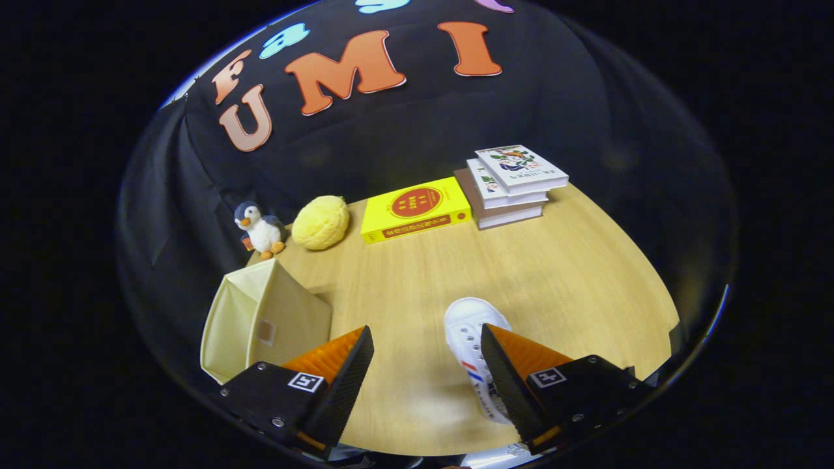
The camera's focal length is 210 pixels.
### Of the yellow plush and the white sneaker, how many sit further left in the photo than the white sneaker: none or one? Answer in JSON.
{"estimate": "one"}

### Which way, left or right in the image, would the yellow plush be shoved if the white sneaker were pushed straight into it? Answer in JSON.
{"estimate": "left"}

### Starting at the camera, which would the arm touch after the longer straight move, the white sneaker or the yellow book? Answer in JSON.
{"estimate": "the yellow book"}

### Sorting items by how far they are from the camera, closest first, does the white sneaker come after the yellow plush? Answer in JSON.
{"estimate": "no"}

### If you swept your eyes down from the top edge of the picture, which of the yellow book or the white sneaker would you come to first? Answer in JSON.
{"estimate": "the yellow book"}

